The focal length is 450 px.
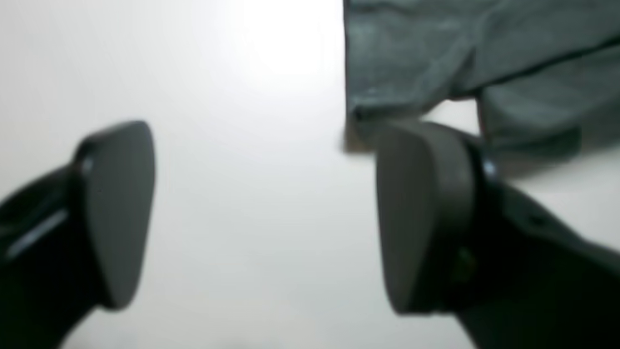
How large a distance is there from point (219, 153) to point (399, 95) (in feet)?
0.295

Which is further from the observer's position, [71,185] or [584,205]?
[584,205]

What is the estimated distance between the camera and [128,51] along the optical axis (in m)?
0.224

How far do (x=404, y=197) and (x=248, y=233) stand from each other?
0.441ft

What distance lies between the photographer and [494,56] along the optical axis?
0.759 ft

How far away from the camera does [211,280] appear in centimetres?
20.9

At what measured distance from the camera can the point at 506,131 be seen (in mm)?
227

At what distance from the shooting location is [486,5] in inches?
9.33

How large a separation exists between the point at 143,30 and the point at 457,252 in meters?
0.204

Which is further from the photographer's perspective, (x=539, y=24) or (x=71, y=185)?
(x=539, y=24)

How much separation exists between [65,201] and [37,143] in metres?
0.164

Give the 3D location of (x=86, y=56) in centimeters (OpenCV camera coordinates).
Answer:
(-11.4, -6.0, 22.1)

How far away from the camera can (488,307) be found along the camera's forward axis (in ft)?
0.276

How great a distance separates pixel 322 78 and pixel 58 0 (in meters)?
0.143

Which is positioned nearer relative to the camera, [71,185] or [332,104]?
[71,185]

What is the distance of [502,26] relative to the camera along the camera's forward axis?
23.2 cm

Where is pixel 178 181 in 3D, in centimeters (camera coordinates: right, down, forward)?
(-6.4, 0.4, 21.5)

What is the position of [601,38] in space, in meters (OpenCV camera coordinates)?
(0.146, -0.068, 0.241)

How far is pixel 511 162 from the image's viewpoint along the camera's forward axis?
24.2cm

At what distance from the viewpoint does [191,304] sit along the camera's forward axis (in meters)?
0.206

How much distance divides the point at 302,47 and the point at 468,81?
0.280 feet
